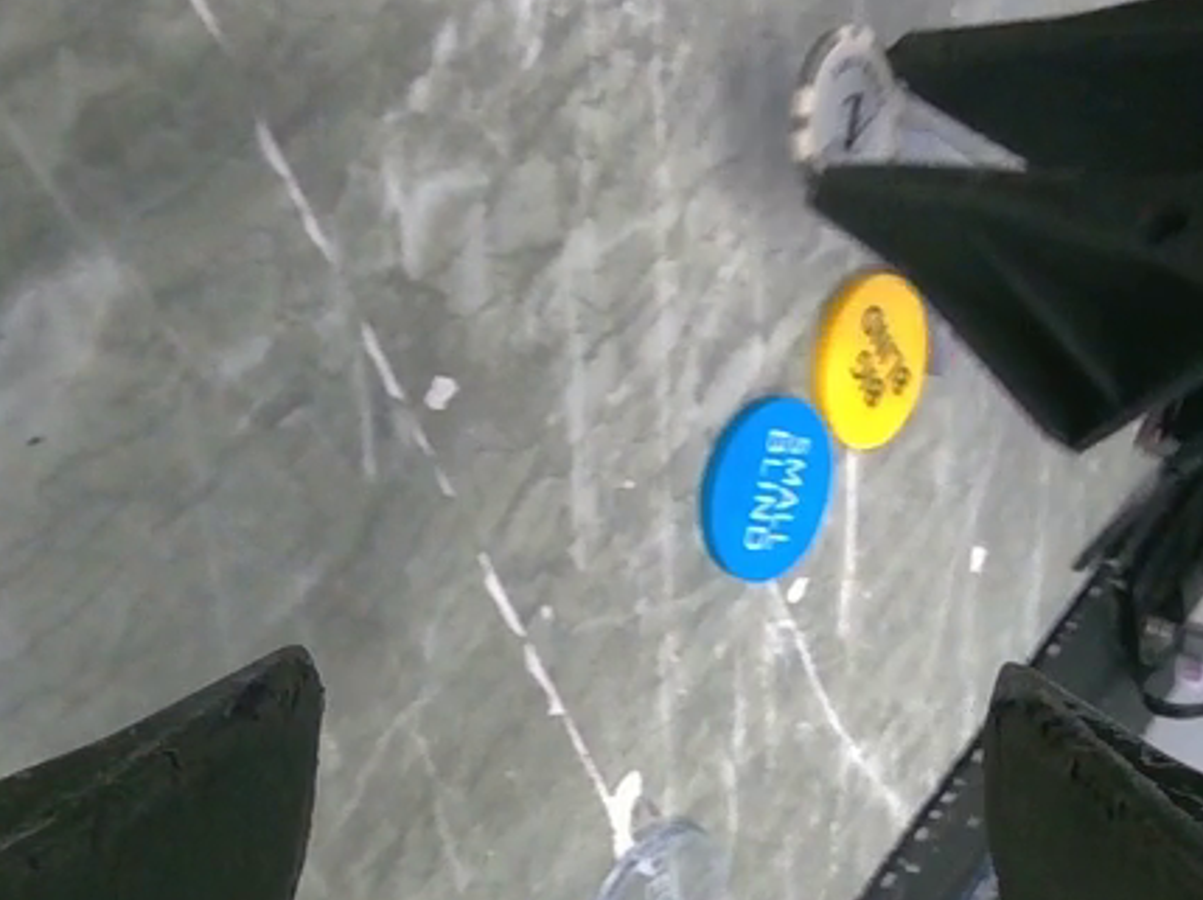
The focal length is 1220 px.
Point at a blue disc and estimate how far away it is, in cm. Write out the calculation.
Position in the image: (775, 455)
Endpoints: (743, 580), (789, 397)
Size in pixels = √((789 - 743)² + (580 - 397)²) = 189 px
Real size ≈ 5.0 cm
Distance from the camera = focal length · real size / size in pixels = 1220 · 5.0 / 189 = 32.3 cm
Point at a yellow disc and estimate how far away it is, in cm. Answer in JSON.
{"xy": [873, 335], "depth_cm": 34.3}
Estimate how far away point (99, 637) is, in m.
0.20
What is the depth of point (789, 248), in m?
0.31
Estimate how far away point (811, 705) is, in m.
0.37
